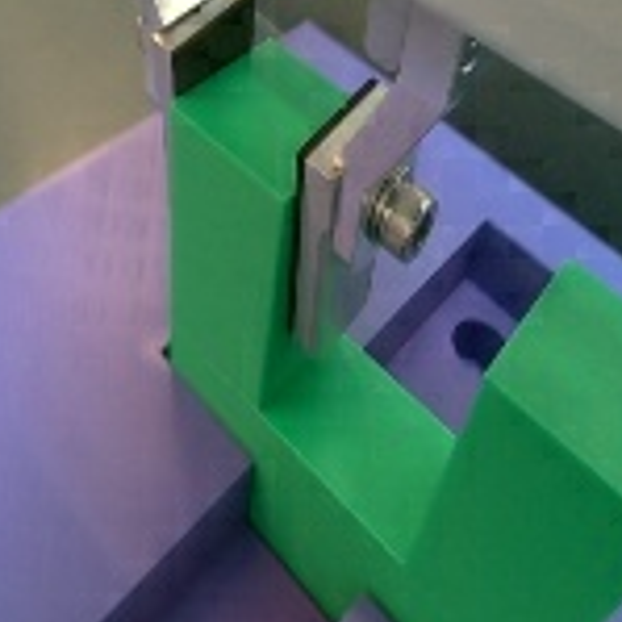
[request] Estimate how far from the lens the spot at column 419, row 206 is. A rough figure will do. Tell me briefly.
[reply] The spot at column 419, row 206 is at a depth of 11 centimetres.
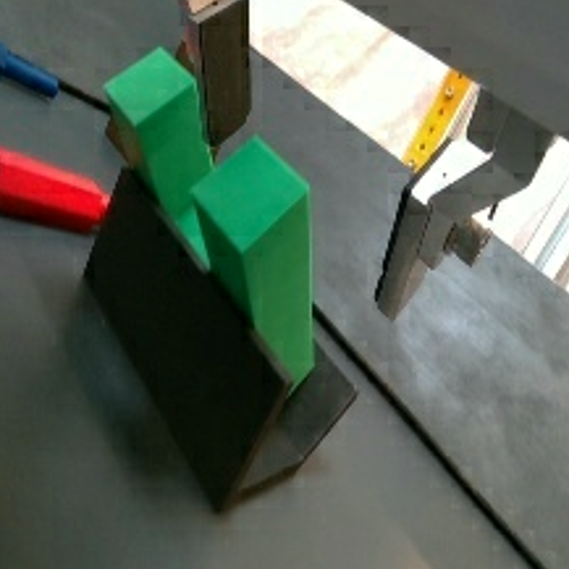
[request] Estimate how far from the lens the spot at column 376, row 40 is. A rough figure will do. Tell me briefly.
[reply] The spot at column 376, row 40 is at a depth of 59 centimetres.
